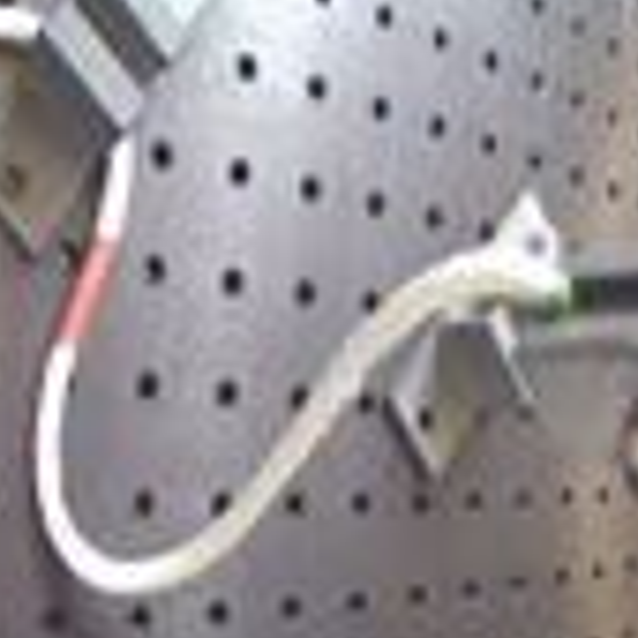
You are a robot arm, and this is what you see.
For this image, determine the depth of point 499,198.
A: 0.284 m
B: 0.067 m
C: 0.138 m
A

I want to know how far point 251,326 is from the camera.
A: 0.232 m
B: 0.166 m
A

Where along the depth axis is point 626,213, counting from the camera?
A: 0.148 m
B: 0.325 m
B

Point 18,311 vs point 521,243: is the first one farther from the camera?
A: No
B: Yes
A

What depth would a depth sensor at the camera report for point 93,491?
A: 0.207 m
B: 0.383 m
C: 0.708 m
A

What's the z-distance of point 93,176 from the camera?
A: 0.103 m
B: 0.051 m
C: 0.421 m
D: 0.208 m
D

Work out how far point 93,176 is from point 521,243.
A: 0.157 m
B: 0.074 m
A

